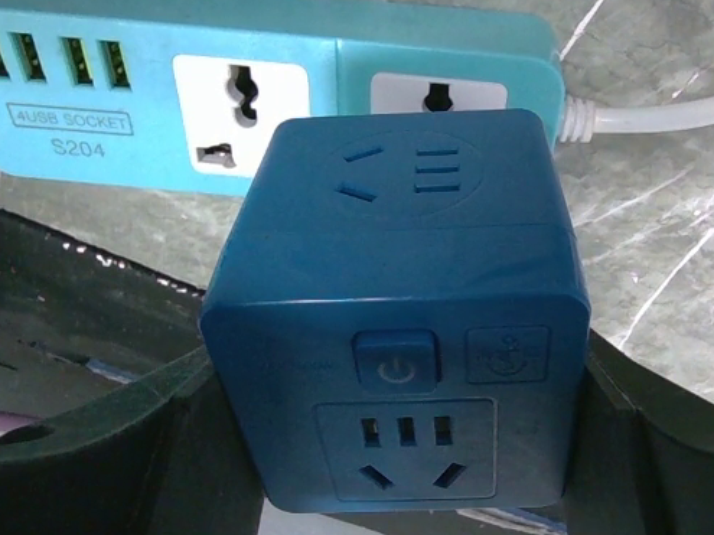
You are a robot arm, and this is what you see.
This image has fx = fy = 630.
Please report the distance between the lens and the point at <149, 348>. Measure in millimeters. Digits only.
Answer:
278
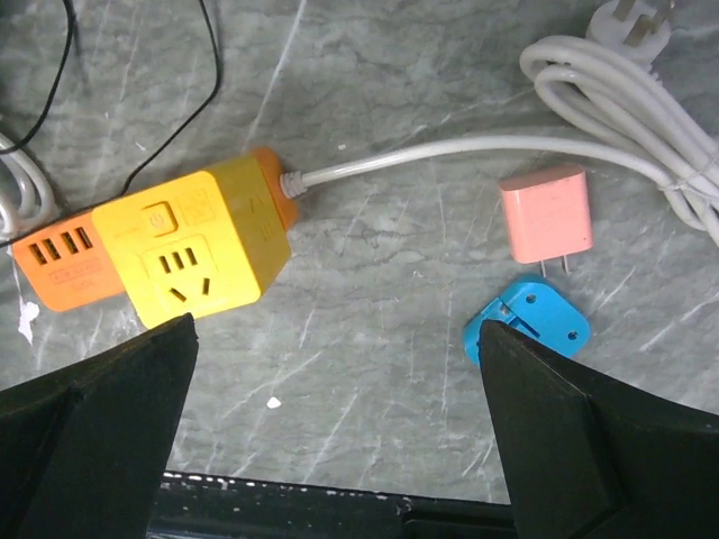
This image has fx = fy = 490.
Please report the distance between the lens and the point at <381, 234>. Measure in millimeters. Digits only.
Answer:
291
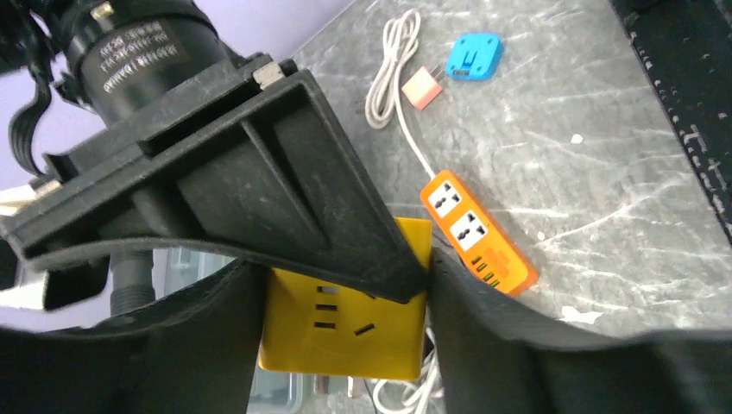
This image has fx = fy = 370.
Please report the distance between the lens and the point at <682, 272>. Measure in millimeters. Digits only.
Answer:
307
